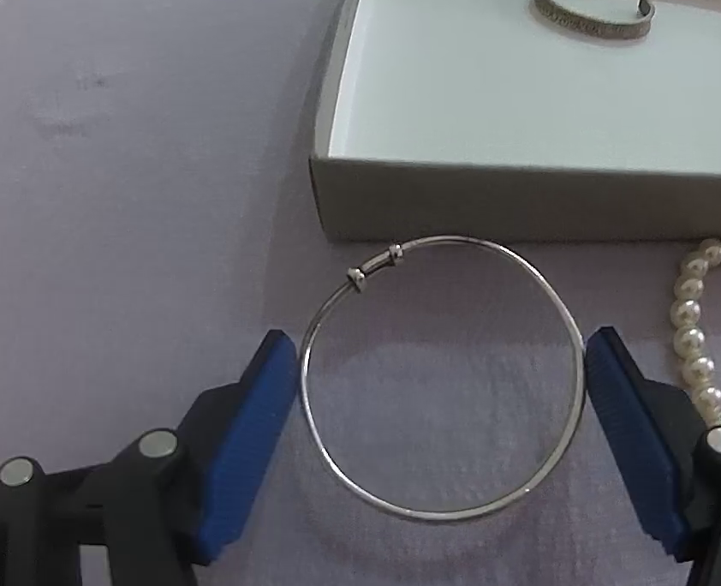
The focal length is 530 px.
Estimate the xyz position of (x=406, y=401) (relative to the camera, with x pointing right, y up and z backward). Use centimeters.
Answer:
(1.1, -2.9, -13.7)

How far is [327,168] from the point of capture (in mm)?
138

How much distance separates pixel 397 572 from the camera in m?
0.114

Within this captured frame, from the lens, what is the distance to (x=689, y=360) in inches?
5.01

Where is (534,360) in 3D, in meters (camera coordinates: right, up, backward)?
(0.047, -0.019, -0.139)

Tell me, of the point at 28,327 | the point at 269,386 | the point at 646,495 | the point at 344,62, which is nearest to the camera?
the point at 646,495

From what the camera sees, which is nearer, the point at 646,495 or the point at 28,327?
the point at 646,495

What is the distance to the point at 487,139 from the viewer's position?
185 millimetres

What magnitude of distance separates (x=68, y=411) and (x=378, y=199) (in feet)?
0.379

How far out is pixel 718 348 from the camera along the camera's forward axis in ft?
0.433

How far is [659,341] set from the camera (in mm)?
137

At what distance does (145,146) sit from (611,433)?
0.196m

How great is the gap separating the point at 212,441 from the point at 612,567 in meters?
0.097

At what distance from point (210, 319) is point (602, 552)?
0.412ft

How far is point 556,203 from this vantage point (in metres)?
0.140

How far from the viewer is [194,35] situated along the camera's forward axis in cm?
24.5

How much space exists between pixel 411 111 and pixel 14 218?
17.3cm

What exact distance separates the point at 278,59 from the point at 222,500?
0.204m

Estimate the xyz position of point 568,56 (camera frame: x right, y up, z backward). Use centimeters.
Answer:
(9.4, 10.8, -21.0)

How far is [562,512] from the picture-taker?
0.117 m

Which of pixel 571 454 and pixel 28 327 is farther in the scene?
pixel 28 327

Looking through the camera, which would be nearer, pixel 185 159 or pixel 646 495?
pixel 646 495

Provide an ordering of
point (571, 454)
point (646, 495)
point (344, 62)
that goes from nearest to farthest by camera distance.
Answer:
point (646, 495), point (571, 454), point (344, 62)
